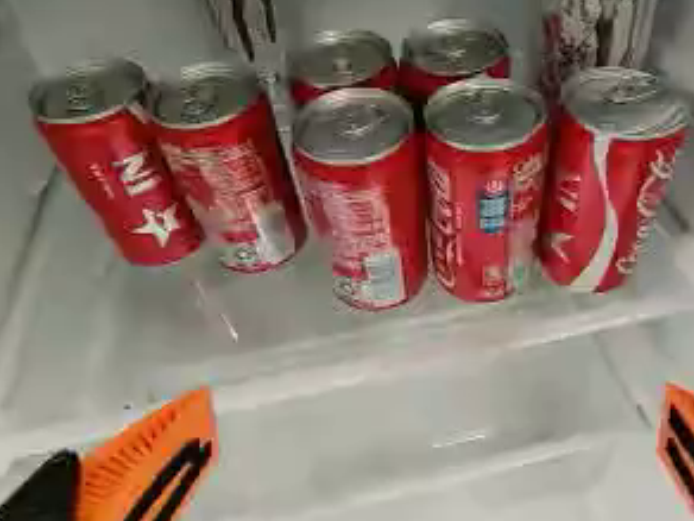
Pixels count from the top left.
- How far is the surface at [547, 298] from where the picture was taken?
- 29 cm
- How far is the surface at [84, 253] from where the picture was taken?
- 40 cm
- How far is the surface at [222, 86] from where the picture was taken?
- 29 cm
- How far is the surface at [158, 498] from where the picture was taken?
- 15 cm
